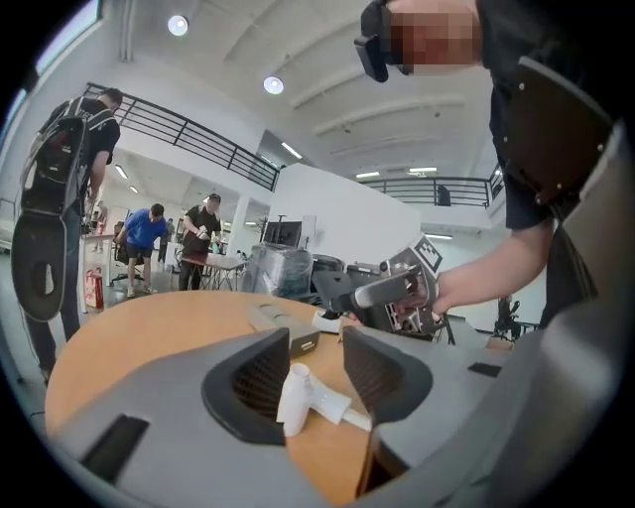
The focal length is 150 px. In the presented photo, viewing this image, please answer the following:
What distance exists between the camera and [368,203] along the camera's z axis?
3256mm

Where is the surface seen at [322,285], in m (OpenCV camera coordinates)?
(0.059, 0.301, 1.277)

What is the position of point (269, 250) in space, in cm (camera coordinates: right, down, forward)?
(-57.9, -0.1, 180.9)

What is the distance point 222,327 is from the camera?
1.730ft

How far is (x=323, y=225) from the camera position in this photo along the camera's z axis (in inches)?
153.94

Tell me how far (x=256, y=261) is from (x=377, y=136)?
7.890 metres

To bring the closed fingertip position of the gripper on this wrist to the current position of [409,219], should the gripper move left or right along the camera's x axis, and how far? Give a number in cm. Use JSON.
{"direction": "right", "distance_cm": 187.3}

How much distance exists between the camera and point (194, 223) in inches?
80.58

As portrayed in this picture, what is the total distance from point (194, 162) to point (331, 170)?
706.5 centimetres

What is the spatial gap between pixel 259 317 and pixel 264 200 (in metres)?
5.536

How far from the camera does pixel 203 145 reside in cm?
344.5

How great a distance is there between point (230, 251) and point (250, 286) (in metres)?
3.605

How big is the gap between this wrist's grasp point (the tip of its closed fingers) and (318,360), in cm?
50.4

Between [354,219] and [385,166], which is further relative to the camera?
[385,166]

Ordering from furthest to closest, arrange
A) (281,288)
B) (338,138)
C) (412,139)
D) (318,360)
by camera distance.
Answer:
(338,138) → (412,139) → (281,288) → (318,360)

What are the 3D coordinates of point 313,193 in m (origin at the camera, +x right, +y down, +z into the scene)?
(-0.091, -1.693, 4.299)

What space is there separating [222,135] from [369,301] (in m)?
6.258

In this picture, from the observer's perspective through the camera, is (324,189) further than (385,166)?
No

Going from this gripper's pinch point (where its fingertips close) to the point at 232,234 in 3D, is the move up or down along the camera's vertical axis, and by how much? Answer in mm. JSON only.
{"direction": "up", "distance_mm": 598}

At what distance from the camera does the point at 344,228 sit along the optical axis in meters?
3.540

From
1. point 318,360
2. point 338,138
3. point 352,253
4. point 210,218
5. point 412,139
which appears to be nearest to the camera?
point 318,360

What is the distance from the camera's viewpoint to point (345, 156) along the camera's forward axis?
25.561 ft

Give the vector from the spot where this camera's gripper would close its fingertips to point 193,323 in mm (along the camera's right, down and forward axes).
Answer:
(-494, 239, 353)

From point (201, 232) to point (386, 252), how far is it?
333.1 cm

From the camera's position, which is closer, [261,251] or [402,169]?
[261,251]

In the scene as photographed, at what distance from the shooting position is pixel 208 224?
2206 mm

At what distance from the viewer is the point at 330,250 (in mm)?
3667
